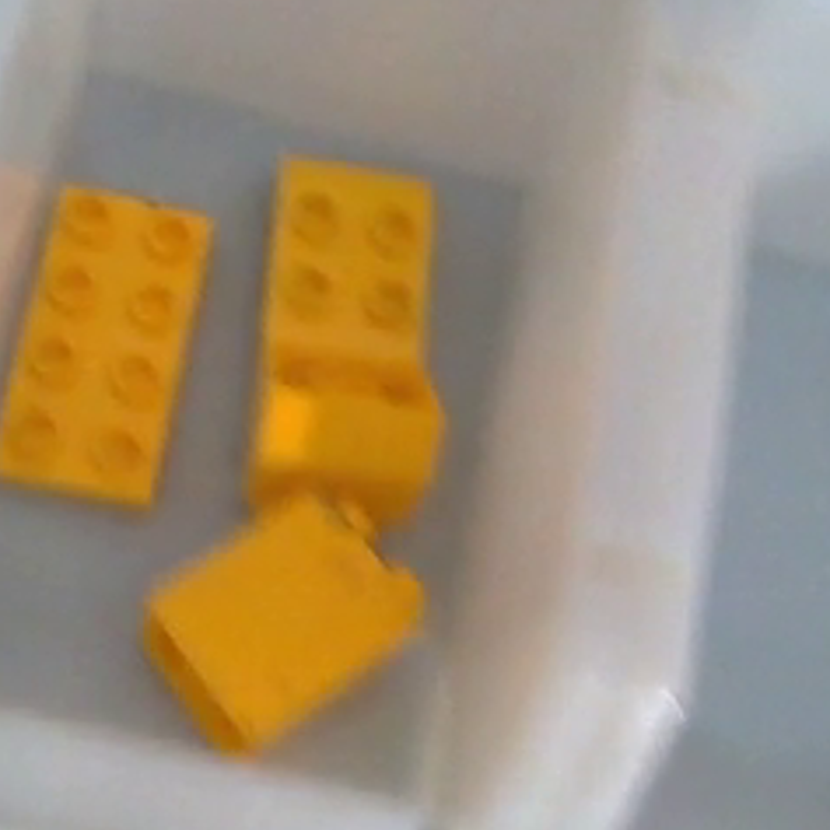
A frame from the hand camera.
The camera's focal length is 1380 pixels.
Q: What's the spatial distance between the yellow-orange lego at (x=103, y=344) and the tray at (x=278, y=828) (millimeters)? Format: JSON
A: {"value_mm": 105}
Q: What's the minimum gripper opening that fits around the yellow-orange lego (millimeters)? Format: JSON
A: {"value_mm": 32}
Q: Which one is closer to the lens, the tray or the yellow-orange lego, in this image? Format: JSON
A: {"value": "tray"}
